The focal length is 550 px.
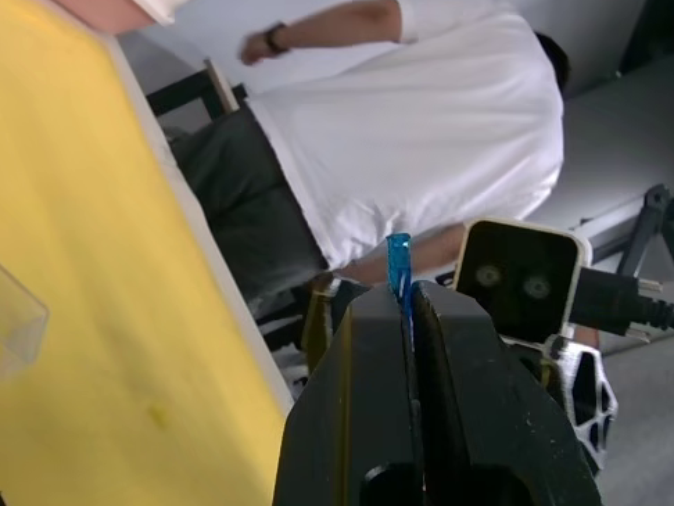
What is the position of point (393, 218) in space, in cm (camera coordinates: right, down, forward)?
(11.2, -7.1, 109.9)

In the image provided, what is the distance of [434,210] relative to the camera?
1.114 m

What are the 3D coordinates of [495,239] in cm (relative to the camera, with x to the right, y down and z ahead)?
(6.3, -0.6, 21.4)

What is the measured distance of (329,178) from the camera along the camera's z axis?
1067 mm

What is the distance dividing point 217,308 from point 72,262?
0.794 feet

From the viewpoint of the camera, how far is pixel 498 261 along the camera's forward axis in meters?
0.212

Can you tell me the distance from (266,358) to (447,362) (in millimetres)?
617

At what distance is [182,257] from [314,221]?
1.772ft

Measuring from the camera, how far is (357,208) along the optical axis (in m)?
1.071

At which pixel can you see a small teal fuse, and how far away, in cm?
(397, 264), 10.1 cm

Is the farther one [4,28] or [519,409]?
[4,28]

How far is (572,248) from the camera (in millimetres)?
203

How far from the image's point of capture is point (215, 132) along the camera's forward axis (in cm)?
107.0

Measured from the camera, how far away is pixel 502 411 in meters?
0.063

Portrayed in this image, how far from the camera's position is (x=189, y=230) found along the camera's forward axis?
610mm

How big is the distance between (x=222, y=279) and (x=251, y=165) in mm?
448

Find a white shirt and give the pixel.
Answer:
(422, 135)

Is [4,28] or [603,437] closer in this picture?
[603,437]

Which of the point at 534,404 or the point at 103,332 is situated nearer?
the point at 534,404
